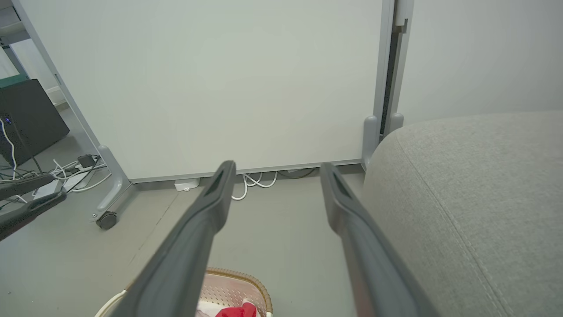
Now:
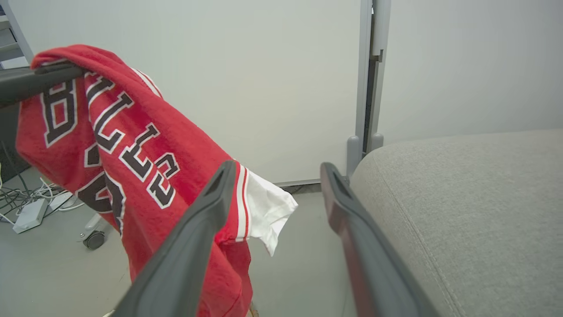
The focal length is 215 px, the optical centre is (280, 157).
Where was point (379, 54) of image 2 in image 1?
[403, 24]
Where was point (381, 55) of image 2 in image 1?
[405, 25]
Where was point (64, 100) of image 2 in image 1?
moved
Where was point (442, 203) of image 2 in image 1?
[481, 186]
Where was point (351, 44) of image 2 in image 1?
[373, 12]
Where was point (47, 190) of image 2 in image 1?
[61, 172]
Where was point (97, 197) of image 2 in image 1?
moved
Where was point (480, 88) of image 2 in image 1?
[513, 64]
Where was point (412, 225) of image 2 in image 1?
[445, 211]
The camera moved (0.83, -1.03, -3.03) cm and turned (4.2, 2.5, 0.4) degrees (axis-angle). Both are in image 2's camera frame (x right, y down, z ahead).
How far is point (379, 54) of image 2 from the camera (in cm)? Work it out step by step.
Same point in image 1: (403, 24)
Lens distortion: small
Without the rotation = (403, 24) rotated by (-4.2, -2.5, -0.4) degrees = (385, 47)
Shift in y = 47 − 54 = -7 px, too small to triangulate
Estimated depth ≈ 59.9 cm
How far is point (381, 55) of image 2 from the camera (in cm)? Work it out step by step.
Same point in image 1: (405, 25)
Lens distortion: small
Without the rotation = (405, 25) rotated by (-4.2, -2.5, -0.4) degrees = (387, 48)
Shift in y = 48 − 55 = -7 px, too small to triangulate
Estimated depth ≈ 60.0 cm
